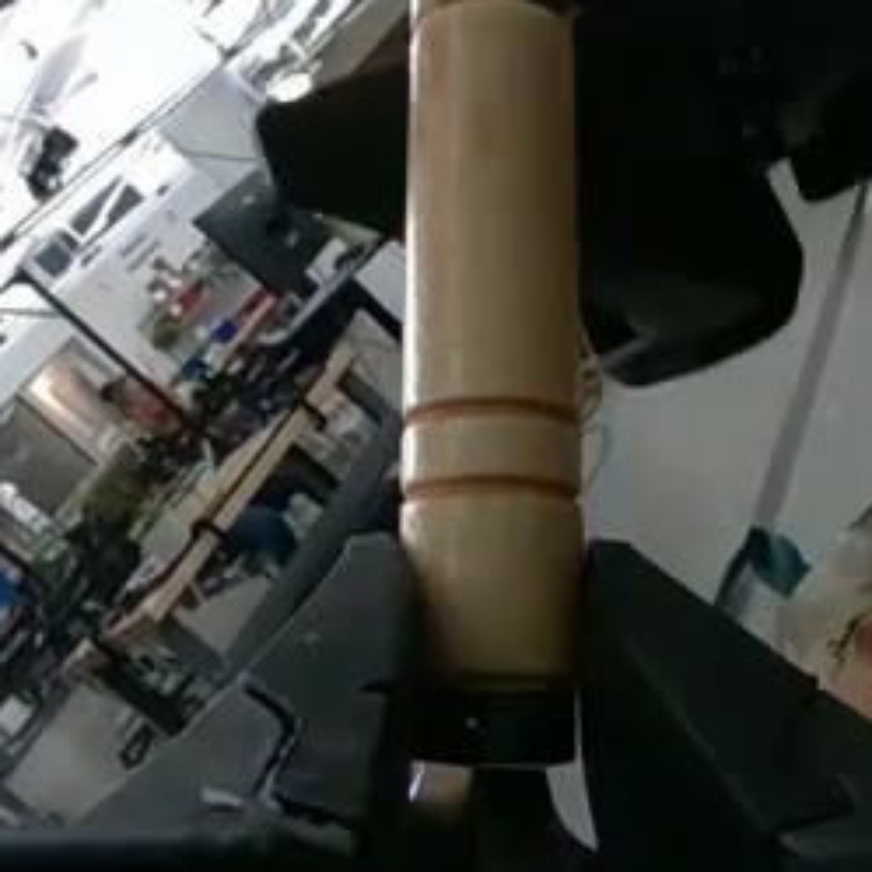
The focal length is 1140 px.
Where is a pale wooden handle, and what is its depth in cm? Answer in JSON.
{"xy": [488, 453], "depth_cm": 9.8}
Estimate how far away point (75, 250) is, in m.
4.755
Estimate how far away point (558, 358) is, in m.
0.102
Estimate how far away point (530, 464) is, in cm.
9.9
